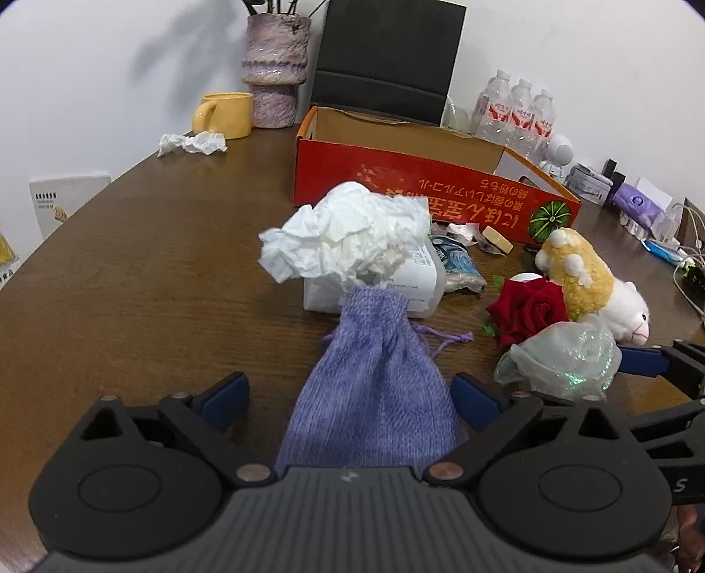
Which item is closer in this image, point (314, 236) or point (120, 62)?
point (314, 236)

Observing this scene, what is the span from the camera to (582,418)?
0.070 meters

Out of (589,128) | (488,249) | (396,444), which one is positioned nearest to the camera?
(396,444)

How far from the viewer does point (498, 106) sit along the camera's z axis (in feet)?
1.944

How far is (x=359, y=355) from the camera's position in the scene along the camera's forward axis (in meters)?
0.149

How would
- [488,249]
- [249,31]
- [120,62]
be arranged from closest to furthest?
[488,249] < [249,31] < [120,62]

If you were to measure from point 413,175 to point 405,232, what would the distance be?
15.0 cm

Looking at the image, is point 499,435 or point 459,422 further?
point 459,422

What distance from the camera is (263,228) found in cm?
28.2

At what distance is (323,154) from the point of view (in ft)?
0.920

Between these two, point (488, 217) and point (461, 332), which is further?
point (488, 217)

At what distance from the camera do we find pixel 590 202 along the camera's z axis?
68.5 centimetres

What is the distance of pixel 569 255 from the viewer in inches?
9.05

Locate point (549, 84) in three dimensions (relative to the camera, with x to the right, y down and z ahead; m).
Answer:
(0.491, -0.523, 0.582)

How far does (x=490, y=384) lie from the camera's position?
18.7 cm

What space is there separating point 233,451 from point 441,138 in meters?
0.534

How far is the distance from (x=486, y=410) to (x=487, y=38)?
2.614 feet

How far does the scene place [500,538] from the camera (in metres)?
0.040

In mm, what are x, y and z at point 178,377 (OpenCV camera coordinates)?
(-94, 45, 158)

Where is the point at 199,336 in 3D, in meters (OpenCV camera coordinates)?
(-0.091, 0.025, 0.182)

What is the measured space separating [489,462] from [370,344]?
0.094m

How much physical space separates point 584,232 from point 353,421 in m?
0.551

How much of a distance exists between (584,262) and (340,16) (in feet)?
1.864
